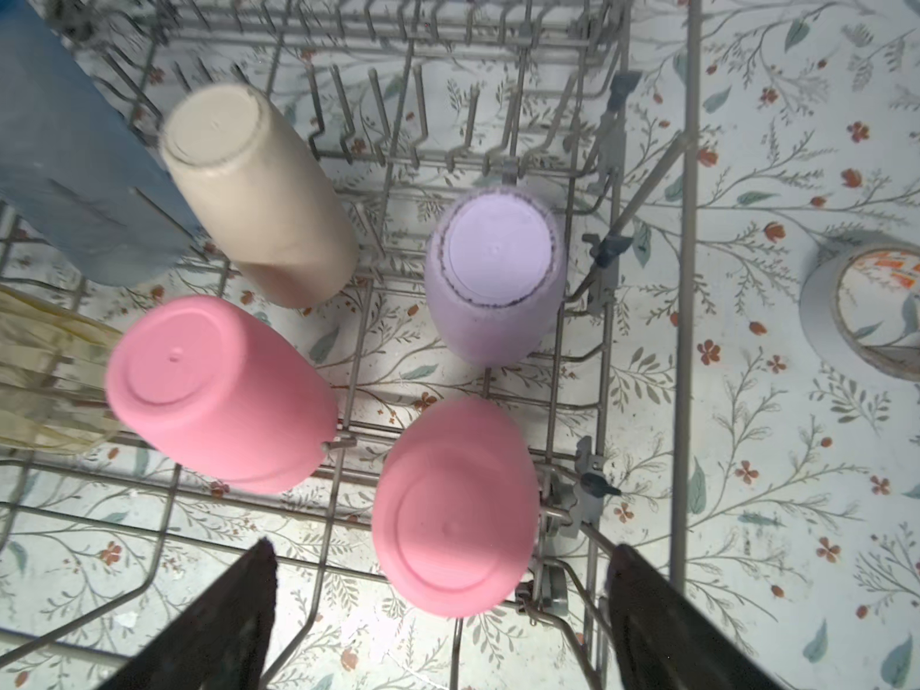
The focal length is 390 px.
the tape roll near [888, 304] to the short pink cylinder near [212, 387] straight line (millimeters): 435
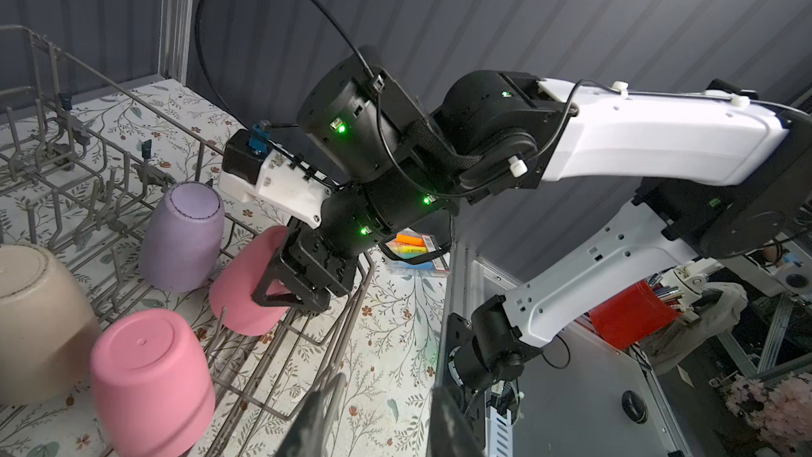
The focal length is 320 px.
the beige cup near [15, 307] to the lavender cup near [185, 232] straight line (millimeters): 121
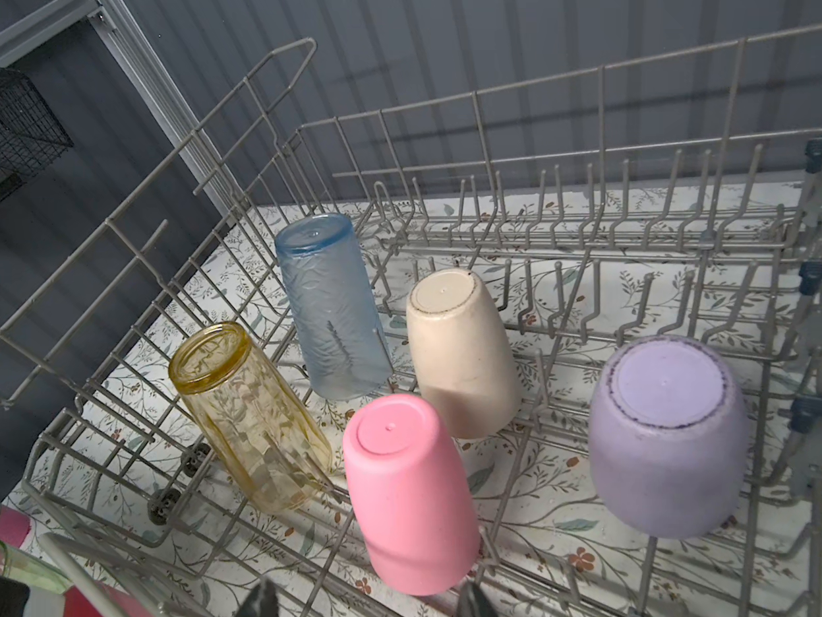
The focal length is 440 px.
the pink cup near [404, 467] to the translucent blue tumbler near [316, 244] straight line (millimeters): 180
